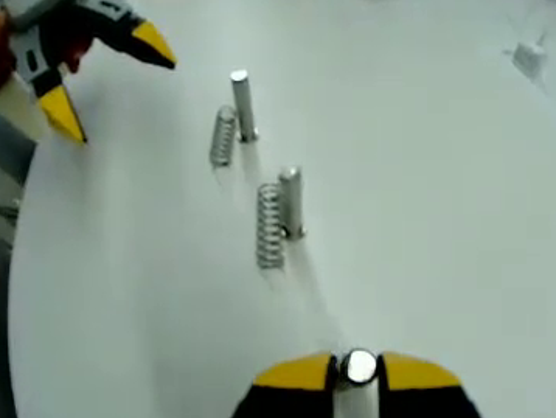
Question: Depth of pixel (462, 314) from the viewer?
A. 0.161 meters B. 0.100 meters C. 0.063 meters
Answer: A

Question: what is distance of pixel (134, 171) to the camera
A. 0.240 meters B. 1.075 meters C. 0.508 meters D. 0.113 meters
Answer: A

Question: depth check: pixel (302, 308) beyond pixel (264, 34)?
A. Yes B. No
Answer: B

Question: what depth is pixel (208, 362) at
A. 0.296 meters B. 0.161 meters
Answer: B

Question: Compute the depth of pixel (202, 359) in camera coordinates.
A. 0.109 meters B. 0.242 meters C. 0.162 meters D. 0.073 meters
Answer: C

Question: From the camera's point of view, is pixel (246, 297) more than 0.4 meters away?
A. Yes B. No
Answer: B

